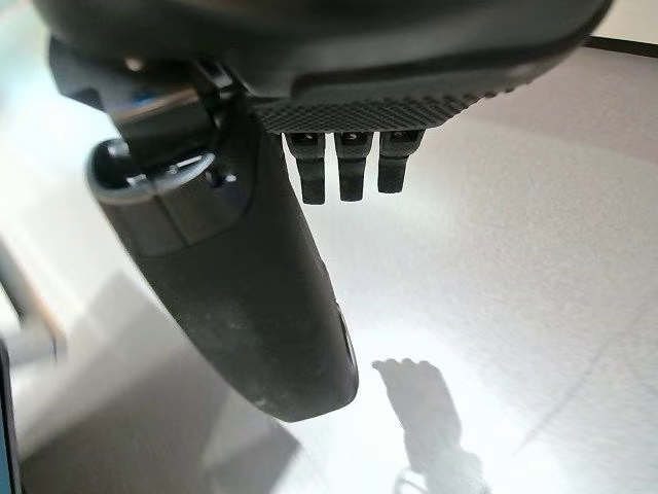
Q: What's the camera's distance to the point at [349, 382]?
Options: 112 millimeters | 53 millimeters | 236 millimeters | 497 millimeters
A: 112 millimeters
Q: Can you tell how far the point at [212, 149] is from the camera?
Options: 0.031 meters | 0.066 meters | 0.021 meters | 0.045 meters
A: 0.045 meters
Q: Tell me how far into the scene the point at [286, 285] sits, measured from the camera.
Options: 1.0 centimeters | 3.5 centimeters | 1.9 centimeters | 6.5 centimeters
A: 6.5 centimeters
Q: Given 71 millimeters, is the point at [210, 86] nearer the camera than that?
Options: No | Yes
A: Yes
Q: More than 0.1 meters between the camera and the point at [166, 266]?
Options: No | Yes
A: No
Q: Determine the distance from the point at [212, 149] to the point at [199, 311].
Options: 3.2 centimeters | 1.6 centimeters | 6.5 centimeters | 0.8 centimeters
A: 3.2 centimeters
